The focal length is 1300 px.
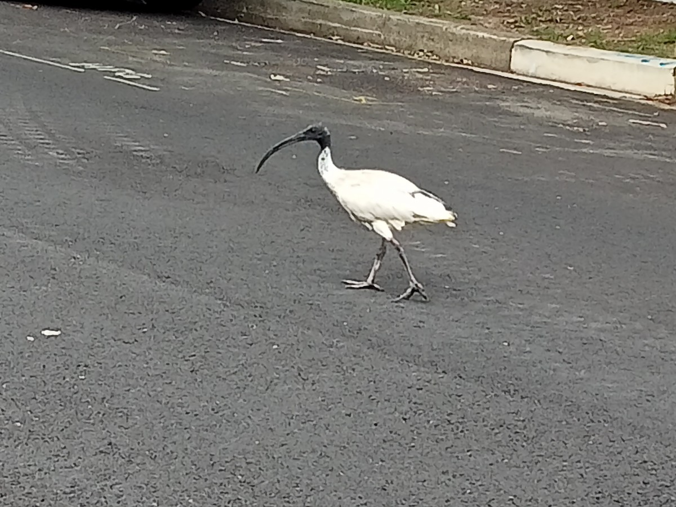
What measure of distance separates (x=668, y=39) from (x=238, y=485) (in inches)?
361

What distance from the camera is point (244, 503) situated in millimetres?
3771

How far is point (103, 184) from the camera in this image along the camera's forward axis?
7254 millimetres

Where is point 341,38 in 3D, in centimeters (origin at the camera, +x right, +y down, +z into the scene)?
(4, -221, 1332)

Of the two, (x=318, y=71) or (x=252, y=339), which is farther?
(x=318, y=71)

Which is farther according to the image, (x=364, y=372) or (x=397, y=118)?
(x=397, y=118)

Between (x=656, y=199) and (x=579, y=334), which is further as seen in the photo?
(x=656, y=199)

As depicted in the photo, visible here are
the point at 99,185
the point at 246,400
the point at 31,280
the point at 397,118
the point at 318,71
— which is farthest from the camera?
the point at 318,71

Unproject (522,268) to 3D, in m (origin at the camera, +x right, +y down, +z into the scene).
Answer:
(0.87, 0.07, 6.12)

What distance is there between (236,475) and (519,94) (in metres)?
7.29

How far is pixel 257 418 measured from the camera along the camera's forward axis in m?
4.36

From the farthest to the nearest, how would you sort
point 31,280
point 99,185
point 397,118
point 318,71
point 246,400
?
point 318,71
point 397,118
point 99,185
point 31,280
point 246,400

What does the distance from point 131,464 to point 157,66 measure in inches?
301

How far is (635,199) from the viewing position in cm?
745

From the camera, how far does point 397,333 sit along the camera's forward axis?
17.1 ft

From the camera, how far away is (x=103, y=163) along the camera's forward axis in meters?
7.74

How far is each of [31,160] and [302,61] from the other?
4.64 m

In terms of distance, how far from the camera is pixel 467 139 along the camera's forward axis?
348 inches

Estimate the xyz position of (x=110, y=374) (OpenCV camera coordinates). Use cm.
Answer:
(-82, 44, 466)

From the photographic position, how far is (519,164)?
8219 mm

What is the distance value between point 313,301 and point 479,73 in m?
6.54

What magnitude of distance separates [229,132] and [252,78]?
2192mm

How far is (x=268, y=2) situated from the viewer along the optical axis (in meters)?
14.1
